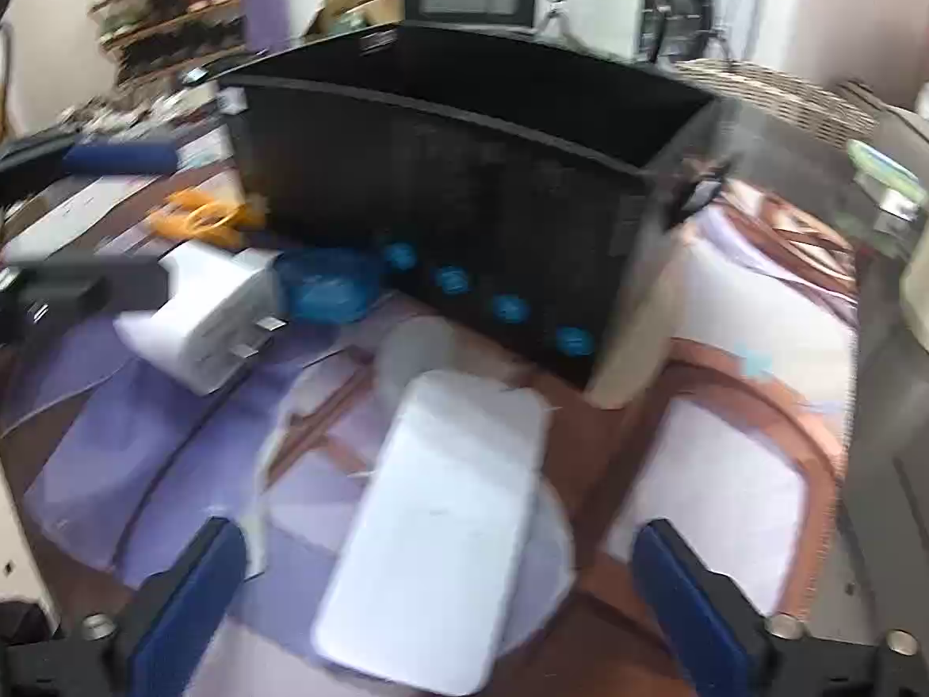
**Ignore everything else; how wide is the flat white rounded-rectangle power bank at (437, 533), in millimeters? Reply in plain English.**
Edge to edge, the flat white rounded-rectangle power bank at (437, 533) spans 41 mm.

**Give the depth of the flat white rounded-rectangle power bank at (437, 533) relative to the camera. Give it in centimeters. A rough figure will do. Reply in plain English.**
The depth of the flat white rounded-rectangle power bank at (437, 533) is 11 cm.

